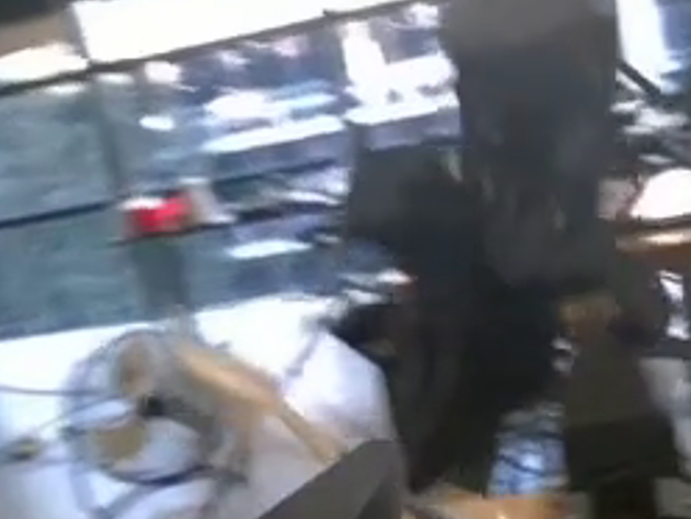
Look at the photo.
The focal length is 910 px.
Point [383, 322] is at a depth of 427 mm.
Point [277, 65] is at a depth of 4777 mm.
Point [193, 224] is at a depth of 4885 mm.
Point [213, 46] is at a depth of 4847 mm.
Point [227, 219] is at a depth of 4857 mm.
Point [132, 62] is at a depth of 4969 mm.
